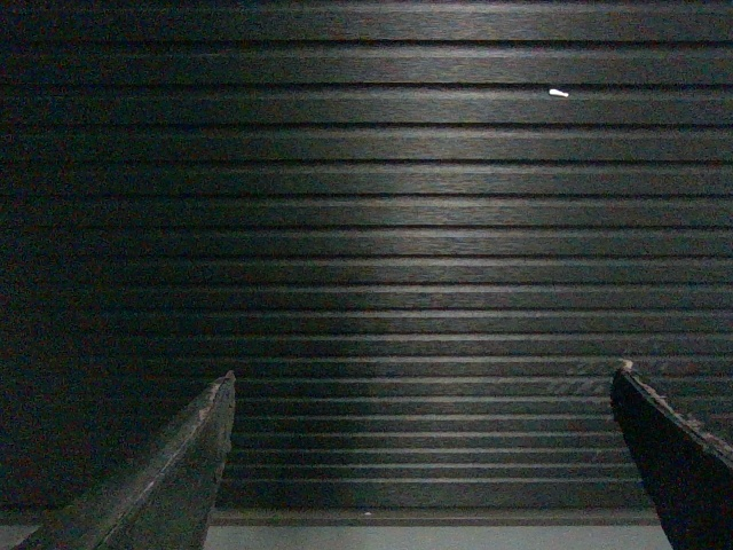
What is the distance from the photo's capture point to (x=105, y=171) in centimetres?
29.5

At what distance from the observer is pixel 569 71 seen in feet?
0.881

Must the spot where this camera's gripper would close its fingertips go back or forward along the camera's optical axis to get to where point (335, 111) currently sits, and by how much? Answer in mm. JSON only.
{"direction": "forward", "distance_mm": 177}

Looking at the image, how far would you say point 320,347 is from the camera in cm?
36.3

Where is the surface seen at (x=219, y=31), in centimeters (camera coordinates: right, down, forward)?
(-8.9, -14.3, 26.0)

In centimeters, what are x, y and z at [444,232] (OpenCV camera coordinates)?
(4.7, -3.6, 32.1)

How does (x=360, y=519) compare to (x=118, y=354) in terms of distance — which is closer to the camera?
(x=118, y=354)

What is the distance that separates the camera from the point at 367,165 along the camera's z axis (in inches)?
11.68

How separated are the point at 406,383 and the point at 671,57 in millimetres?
283

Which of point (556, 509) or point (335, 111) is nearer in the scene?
point (335, 111)

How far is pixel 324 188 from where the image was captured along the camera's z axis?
11.88 inches

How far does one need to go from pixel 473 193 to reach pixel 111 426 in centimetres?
34.1

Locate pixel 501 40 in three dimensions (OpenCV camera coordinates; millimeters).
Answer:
(71, -139, 262)

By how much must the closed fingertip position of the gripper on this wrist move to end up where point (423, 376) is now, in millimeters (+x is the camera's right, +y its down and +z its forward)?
(29, 53, 278)

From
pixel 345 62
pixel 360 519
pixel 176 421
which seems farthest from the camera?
pixel 360 519

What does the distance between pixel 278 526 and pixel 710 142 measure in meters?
0.474

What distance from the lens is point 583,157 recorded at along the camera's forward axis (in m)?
0.292

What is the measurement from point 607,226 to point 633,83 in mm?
92

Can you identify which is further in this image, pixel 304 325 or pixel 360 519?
pixel 360 519

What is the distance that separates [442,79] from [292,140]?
0.097 m

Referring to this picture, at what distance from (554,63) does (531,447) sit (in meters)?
0.316

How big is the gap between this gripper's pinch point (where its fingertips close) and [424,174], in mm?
220

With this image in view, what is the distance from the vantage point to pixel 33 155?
291 millimetres

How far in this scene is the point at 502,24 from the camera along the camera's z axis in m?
0.260

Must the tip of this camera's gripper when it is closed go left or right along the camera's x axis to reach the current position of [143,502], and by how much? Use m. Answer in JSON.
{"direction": "left", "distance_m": 0.043}

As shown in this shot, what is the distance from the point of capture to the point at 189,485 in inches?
3.13

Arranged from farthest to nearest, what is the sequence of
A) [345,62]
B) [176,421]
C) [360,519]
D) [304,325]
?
[360,519]
[304,325]
[345,62]
[176,421]
